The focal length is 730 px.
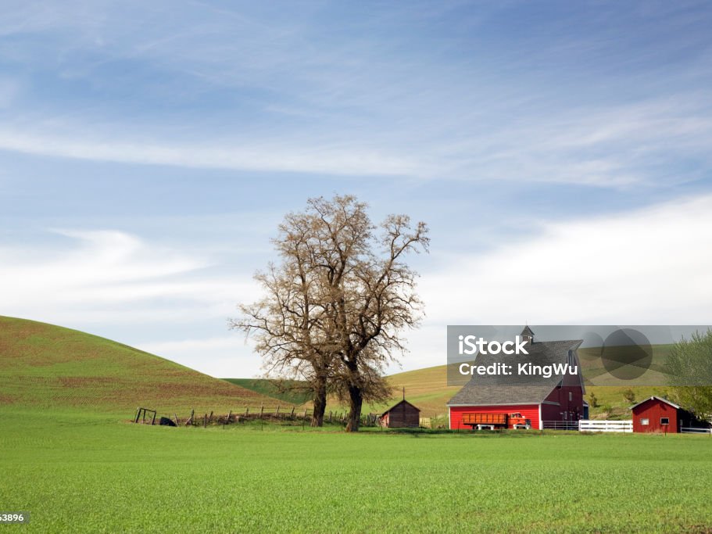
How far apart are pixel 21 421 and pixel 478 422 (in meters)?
41.0

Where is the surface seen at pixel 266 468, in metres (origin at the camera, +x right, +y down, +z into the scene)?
(-3.13, 7.02, 25.59)

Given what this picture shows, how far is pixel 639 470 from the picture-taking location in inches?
961

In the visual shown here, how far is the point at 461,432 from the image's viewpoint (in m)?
59.9

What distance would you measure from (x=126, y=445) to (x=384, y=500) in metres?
27.8

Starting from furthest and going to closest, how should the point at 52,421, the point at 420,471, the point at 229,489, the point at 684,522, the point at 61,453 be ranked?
the point at 52,421 → the point at 61,453 → the point at 420,471 → the point at 229,489 → the point at 684,522

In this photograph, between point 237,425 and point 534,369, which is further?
point 534,369

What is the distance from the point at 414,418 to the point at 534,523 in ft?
217

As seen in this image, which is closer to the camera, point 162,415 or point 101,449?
point 101,449

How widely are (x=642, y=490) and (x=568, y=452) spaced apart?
19880mm

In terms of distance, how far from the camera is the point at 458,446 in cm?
4190

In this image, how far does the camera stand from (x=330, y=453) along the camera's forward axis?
35.3 meters

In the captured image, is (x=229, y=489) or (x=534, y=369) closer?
(x=229, y=489)

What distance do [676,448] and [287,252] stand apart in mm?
31756

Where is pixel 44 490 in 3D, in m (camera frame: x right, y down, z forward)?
(-8.03, 5.78, 19.08)

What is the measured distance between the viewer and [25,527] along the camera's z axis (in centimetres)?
1380

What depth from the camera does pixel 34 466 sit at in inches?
1056

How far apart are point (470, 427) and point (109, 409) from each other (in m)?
35.6

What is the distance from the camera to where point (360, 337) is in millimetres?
56283

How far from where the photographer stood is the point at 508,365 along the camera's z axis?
261ft

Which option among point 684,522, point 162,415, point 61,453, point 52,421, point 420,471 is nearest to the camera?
point 684,522

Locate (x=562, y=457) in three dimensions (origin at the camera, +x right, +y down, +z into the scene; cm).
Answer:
(930, 859, 3287)

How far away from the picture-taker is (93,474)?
2350cm
